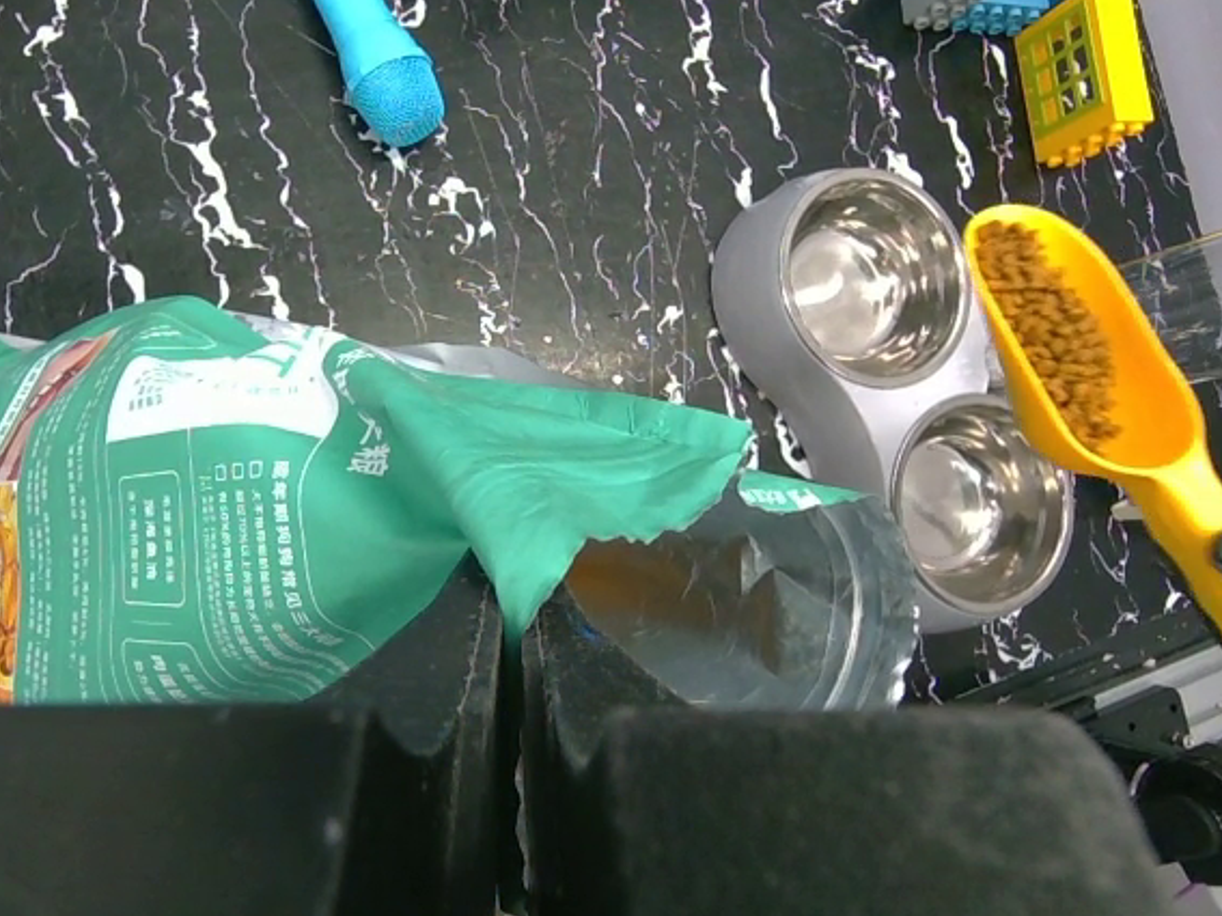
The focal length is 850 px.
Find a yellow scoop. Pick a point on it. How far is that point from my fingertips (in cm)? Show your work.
Where the fingertips would meet: pixel (512, 563), depth: about 14.9 cm
Yellow scoop: pixel (1158, 458), depth: about 31.9 cm
Ahead = object depth - fingertip depth = 31.9 - 14.9 = 17.0 cm
Right of the fingertips: about 24.5 cm
Down from the fingertips: about -1.9 cm
Straight-line distance = sqrt(ahead^2 + right^2 + down^2) = sqrt(17.0^2 + 24.5^2 + (-1.9)^2) = 29.9 cm
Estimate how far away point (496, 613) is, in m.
0.108
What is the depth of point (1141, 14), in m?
0.663
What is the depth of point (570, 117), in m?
0.516
